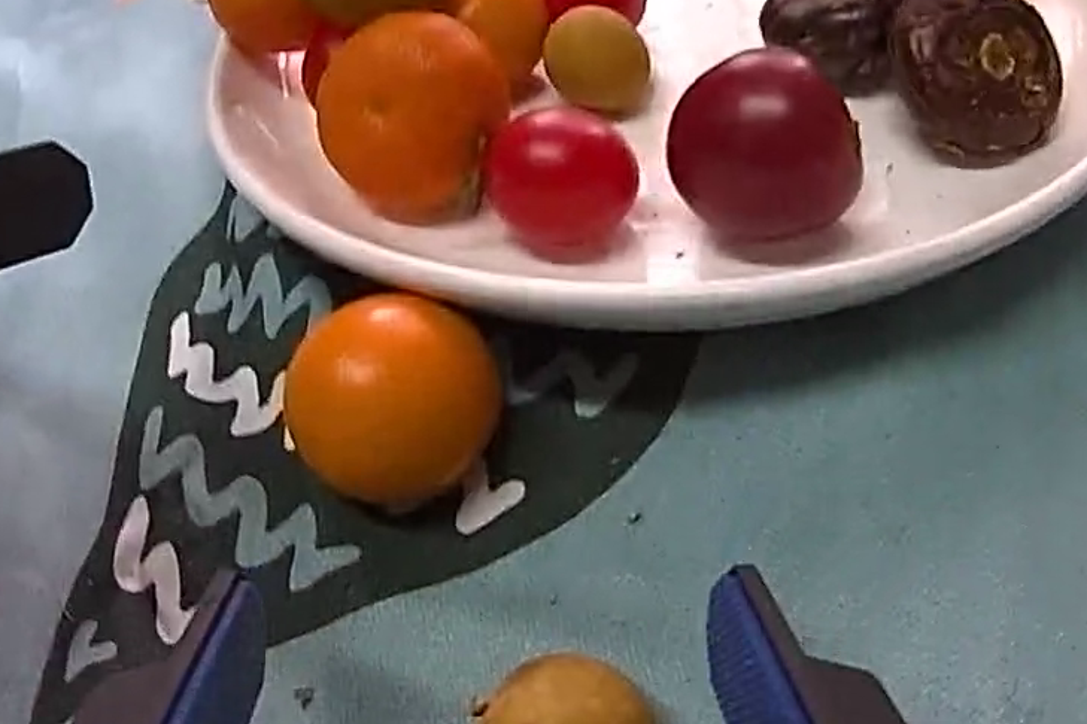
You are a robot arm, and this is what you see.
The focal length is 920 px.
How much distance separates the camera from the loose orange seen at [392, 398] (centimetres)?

~15.4 cm

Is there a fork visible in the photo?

No, there is no fork visible.

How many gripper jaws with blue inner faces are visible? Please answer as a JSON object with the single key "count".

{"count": 2}

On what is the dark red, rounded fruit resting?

On the white plate

